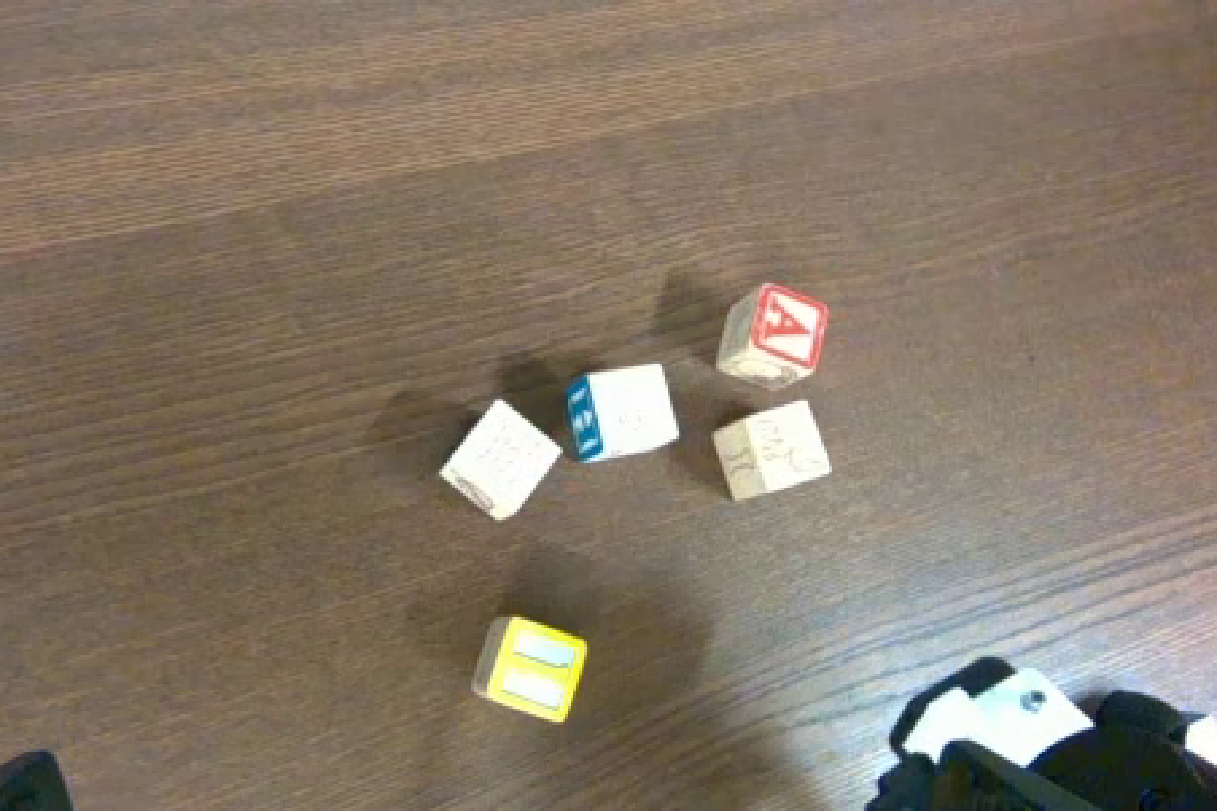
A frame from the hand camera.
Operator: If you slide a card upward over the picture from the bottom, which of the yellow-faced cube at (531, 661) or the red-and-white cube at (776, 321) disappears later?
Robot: the red-and-white cube
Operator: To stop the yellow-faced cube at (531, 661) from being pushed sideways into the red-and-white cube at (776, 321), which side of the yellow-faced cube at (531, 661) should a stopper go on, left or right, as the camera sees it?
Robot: right
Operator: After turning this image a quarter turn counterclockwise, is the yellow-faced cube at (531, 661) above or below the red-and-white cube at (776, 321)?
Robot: below
